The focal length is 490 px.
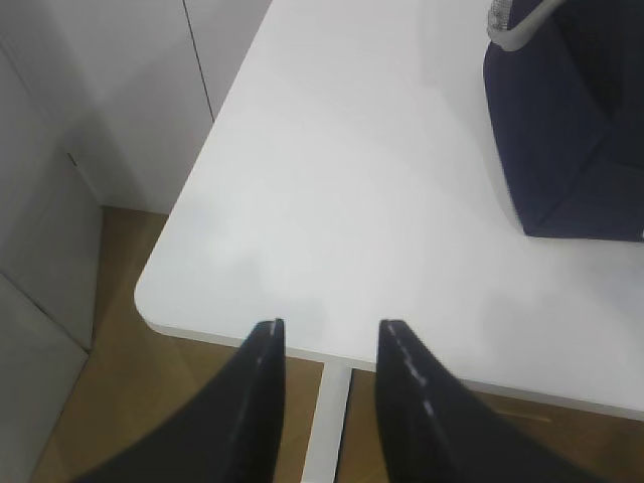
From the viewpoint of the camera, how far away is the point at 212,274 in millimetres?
349

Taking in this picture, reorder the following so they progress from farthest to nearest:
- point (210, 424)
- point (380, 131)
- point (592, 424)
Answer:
1. point (592, 424)
2. point (380, 131)
3. point (210, 424)

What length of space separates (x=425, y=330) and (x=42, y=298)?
866 millimetres

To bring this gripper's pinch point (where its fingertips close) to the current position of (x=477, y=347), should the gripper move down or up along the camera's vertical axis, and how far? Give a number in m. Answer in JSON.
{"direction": "down", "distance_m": 0.042}

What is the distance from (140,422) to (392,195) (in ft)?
2.791

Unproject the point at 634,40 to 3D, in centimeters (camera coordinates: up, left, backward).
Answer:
(9.7, -16.4, -26.1)

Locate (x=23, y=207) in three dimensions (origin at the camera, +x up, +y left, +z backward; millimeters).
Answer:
(32, 537, -900)

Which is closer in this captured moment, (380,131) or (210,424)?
(210,424)

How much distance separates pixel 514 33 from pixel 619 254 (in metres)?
0.174

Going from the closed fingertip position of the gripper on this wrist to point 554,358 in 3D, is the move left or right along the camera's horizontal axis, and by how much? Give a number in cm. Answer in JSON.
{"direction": "right", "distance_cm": 14.3}

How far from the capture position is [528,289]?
0.343m

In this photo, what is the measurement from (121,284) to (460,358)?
1054 millimetres

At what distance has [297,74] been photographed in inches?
19.28

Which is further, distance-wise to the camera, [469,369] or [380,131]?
[380,131]

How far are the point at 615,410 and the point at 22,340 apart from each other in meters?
0.916

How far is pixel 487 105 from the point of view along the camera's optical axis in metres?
0.462

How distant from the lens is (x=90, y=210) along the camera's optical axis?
3.827 feet

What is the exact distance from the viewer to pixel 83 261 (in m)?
1.117

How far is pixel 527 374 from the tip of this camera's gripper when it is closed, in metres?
0.229

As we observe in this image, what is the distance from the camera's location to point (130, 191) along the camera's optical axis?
47.02 inches

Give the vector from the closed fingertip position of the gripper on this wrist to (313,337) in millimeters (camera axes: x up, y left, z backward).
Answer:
(-37, 8, -199)

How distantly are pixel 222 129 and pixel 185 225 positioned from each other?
0.361 feet

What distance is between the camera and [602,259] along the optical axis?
35.8 centimetres

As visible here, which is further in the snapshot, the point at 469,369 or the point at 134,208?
the point at 134,208

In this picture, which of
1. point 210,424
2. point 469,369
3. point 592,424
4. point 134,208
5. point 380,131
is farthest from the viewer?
point 134,208

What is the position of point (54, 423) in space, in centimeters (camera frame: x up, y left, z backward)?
(-39.0, 52.7, -98.6)

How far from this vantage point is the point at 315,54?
511mm
